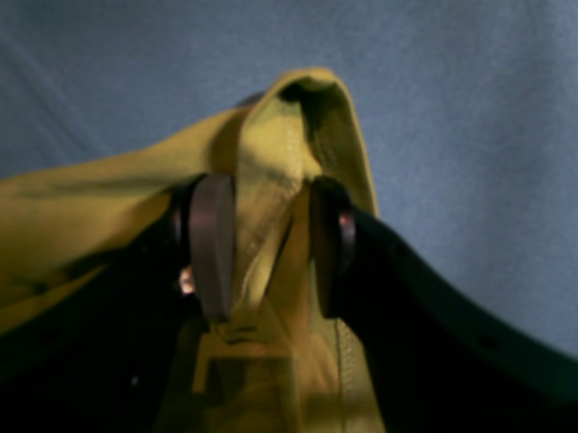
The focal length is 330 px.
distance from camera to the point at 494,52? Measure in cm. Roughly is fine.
about 10 cm

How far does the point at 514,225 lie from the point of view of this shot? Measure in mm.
about 113 mm

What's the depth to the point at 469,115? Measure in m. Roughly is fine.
about 0.11 m

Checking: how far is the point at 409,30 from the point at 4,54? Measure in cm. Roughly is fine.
about 13 cm

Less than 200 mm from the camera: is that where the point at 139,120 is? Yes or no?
yes

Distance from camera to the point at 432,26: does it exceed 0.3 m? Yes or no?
no

